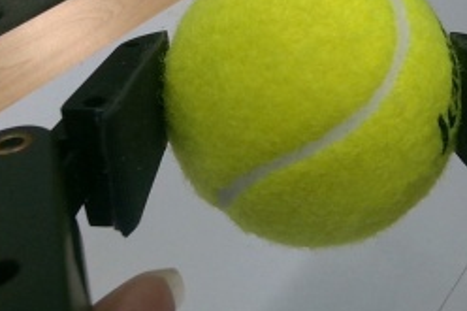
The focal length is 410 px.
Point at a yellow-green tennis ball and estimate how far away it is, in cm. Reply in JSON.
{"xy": [311, 97], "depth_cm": 7.9}
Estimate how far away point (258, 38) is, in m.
0.083
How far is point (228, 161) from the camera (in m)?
0.086
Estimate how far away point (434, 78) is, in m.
0.085
